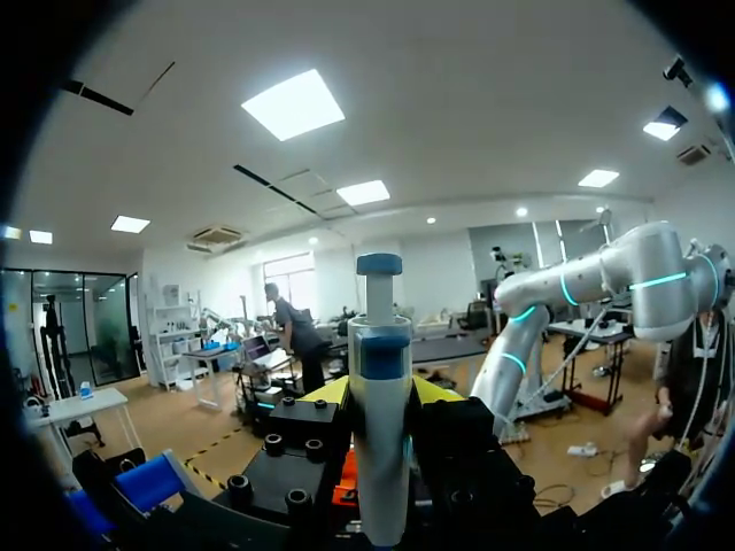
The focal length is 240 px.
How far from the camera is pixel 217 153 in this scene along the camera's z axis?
5.136 ft

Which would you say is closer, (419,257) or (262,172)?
(262,172)

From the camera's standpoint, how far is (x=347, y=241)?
530.8 centimetres

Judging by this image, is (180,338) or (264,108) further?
(180,338)

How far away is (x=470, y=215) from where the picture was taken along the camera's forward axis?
13.747 ft

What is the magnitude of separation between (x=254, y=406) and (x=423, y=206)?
3.589m

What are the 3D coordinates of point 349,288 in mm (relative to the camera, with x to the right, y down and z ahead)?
(-671, 29, 5459)

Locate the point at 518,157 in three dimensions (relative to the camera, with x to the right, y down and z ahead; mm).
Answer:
(1641, -1535, 2247)

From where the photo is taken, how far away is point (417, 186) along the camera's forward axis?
3.076 meters

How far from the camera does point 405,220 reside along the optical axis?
4.344m

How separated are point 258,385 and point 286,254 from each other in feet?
11.777

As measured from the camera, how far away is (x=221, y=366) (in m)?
4.164

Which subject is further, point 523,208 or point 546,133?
point 523,208

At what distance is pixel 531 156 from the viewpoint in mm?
2179

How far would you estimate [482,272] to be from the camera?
5.016 m

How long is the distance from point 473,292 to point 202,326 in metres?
4.961

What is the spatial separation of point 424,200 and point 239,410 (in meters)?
3.990
